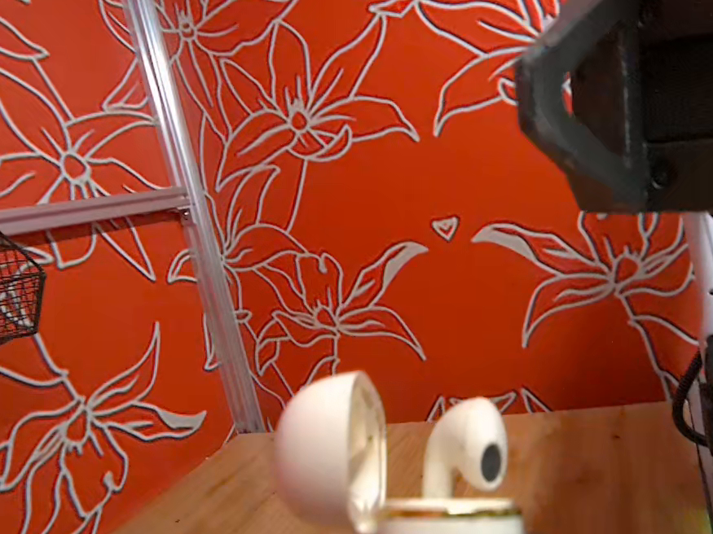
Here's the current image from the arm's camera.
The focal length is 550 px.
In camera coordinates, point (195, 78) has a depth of 97 cm.
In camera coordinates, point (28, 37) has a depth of 81 cm.
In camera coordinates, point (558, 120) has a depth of 12 cm.
